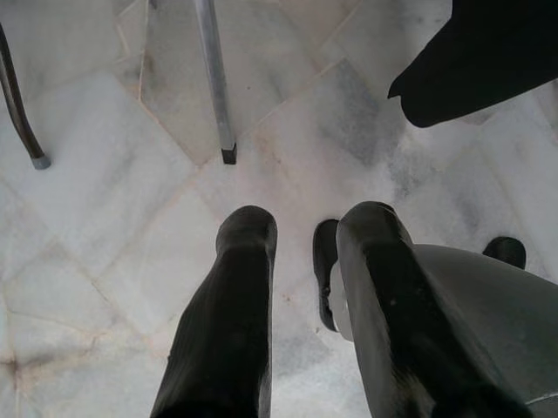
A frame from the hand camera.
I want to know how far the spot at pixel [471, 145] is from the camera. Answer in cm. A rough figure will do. Roughly 60 cm from the viewpoint.
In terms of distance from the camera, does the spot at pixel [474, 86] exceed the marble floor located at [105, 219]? No
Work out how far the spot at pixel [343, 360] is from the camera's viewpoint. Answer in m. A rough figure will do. The depth is 0.59 m.
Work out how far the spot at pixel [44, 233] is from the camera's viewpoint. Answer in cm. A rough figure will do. It's about 61 cm away.
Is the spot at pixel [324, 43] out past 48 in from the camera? No
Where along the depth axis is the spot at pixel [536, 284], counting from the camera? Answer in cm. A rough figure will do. It's 16 cm away.
